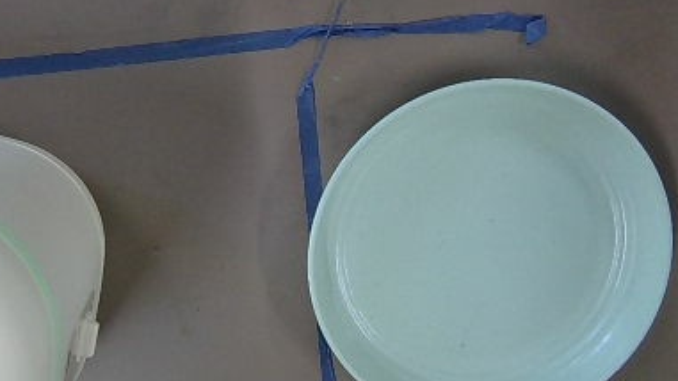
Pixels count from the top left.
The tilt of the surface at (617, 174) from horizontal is 21 degrees.
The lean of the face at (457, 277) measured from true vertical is 89 degrees.
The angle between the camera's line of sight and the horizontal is 75 degrees.
